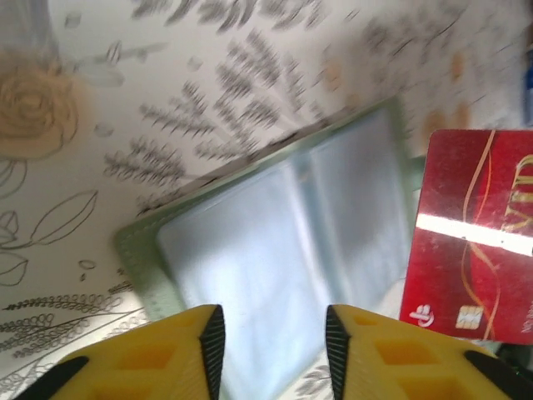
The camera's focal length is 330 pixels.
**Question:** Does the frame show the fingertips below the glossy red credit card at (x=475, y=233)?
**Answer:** yes

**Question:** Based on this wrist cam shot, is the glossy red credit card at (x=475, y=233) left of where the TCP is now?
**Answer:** no

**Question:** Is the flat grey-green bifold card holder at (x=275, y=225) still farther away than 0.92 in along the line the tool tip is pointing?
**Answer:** yes

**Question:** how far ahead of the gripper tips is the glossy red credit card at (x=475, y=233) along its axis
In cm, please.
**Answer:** 3.1

